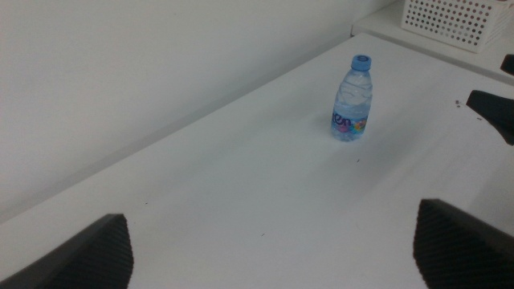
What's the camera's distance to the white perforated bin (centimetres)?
87.1 cm.
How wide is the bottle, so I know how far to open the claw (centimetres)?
6.0 cm.
